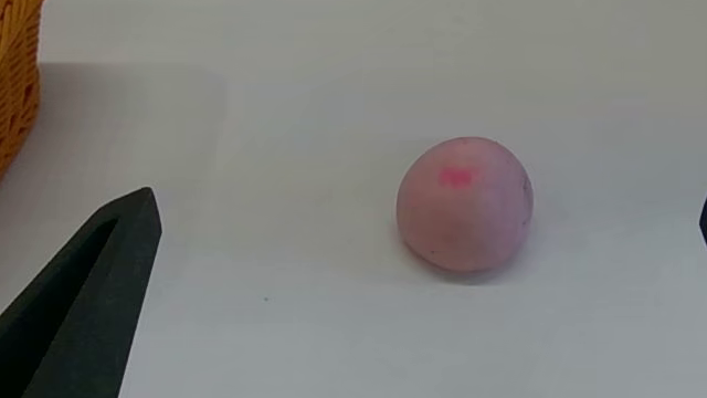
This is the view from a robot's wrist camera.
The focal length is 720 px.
distance from camera to the spot at (64,206)?
approx. 33.5 centimetres
Which is at a greater distance from the camera, the spot at (308,18) or the spot at (371,391)?
the spot at (308,18)
Is the spot at (152,139) more than 50 centimetres from where the picture was taken?
no
Work out how far the spot at (418,253) is from the camera's viewpoint.
approx. 30.9 centimetres
